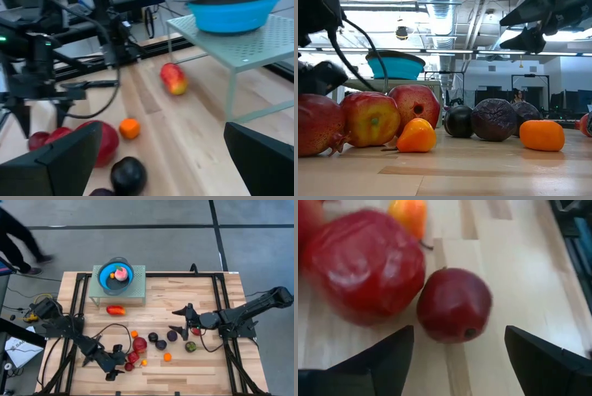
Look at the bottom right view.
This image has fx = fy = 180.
The small dark red fruit at (454, 306) measures 1.6 inches across.
The small dark red fruit at (454, 306) has a depth from the camera of 3.7 inches.
